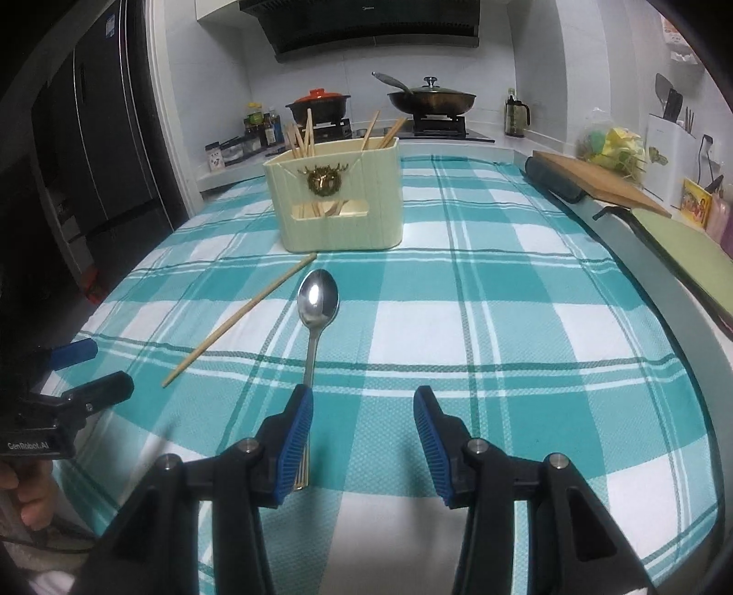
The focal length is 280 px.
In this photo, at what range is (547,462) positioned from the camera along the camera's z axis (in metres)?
0.065

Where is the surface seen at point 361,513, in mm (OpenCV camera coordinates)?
(0, 111, 131)

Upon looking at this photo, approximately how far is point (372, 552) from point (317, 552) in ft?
0.100

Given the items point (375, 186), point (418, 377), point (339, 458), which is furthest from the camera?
point (375, 186)

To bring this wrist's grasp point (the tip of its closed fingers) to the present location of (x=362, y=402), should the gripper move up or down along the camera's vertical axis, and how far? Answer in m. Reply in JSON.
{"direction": "down", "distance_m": 0.023}

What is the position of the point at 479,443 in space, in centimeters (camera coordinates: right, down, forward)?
(3.7, 4.0, 7.7)

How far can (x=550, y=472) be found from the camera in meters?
0.060

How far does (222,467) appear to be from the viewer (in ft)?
0.214

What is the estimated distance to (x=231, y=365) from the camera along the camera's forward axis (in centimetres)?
22.4

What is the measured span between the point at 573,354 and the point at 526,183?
1.745ft

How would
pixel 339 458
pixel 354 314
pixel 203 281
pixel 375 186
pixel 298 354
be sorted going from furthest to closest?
pixel 203 281
pixel 375 186
pixel 354 314
pixel 298 354
pixel 339 458

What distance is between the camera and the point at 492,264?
0.957 feet

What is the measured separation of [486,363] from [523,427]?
0.194 feet

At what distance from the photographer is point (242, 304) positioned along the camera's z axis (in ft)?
0.955

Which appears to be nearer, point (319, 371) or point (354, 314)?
point (319, 371)

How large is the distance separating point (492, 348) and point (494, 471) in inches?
6.27

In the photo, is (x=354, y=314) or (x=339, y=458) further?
(x=354, y=314)

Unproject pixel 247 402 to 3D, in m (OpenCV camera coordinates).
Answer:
(-0.088, 0.066, 0.196)

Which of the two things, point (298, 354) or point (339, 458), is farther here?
point (298, 354)

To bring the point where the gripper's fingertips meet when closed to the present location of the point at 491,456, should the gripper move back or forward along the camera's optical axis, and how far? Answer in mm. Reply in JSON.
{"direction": "back", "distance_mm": 59}

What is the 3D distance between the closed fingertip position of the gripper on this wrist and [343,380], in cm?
7.8

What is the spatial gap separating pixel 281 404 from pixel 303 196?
233mm

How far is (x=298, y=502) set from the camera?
13.8cm

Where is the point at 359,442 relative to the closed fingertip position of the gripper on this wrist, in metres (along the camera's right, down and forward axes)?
(-0.003, 0.044, 0.037)

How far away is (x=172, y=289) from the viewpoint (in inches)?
13.56

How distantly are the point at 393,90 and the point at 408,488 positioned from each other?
54.81 inches

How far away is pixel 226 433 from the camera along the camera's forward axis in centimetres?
17.6
